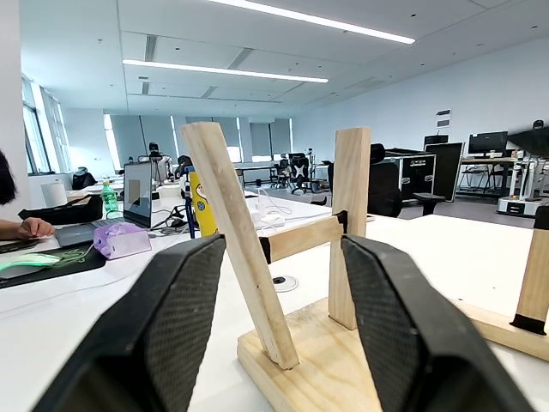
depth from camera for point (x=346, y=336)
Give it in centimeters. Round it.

27 cm

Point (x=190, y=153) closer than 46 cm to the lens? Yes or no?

Yes

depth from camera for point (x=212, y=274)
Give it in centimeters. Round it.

9 cm

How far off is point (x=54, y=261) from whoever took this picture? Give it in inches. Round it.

24 in

